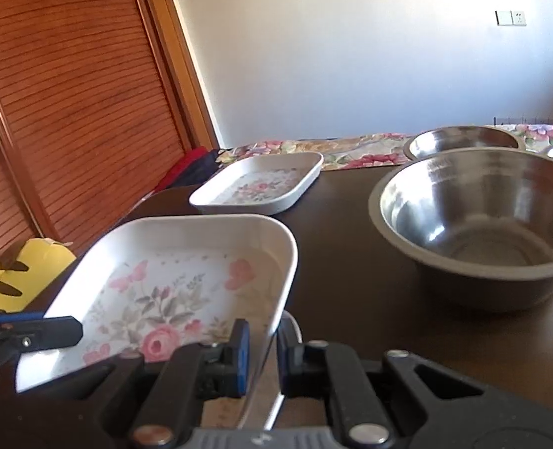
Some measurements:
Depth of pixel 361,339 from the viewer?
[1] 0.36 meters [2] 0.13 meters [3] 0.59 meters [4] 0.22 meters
4
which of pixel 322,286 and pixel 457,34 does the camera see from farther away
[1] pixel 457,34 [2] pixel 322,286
1
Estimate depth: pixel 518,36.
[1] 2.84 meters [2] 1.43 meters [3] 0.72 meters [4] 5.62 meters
2
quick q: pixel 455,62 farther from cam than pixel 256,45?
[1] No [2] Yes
1
